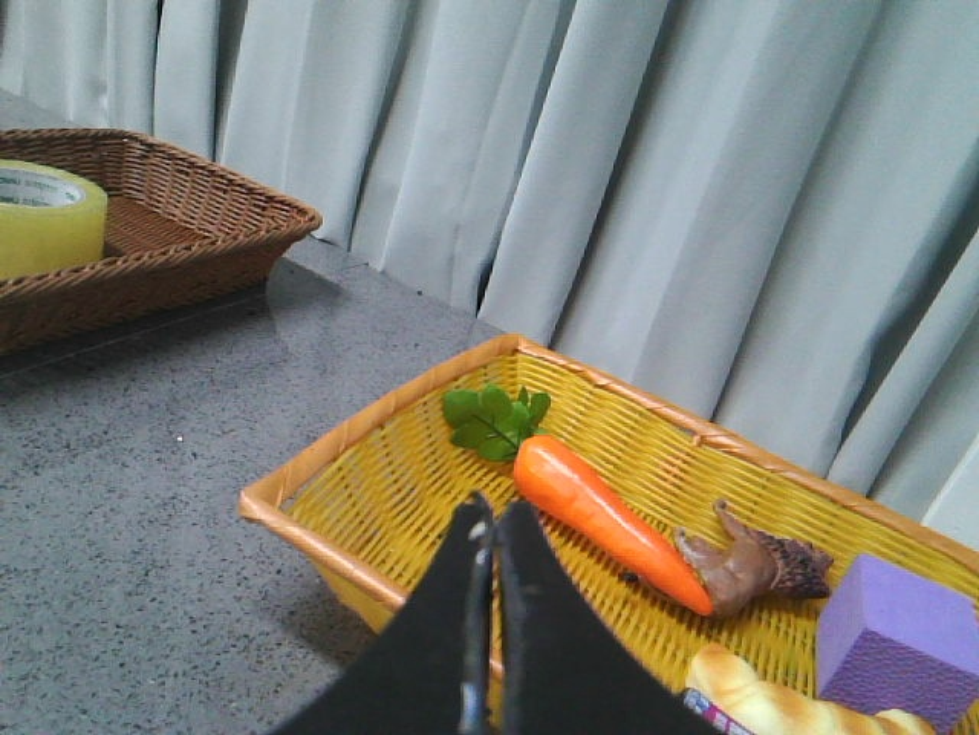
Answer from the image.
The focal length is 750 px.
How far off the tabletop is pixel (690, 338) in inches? Its height is 2.3 in.
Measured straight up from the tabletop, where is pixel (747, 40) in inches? It's 11.7 in up.
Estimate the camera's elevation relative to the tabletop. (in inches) It's 10.9 in up.
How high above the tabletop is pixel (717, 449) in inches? It's 2.3 in up.
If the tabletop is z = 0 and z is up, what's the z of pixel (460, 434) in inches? It's 1.2 in up.
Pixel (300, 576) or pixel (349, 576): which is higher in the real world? Pixel (349, 576) is higher.
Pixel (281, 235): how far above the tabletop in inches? It's 2.5 in up.
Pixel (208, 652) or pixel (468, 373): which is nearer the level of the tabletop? It's pixel (208, 652).
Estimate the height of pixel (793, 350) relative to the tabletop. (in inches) Its height is 3.2 in.
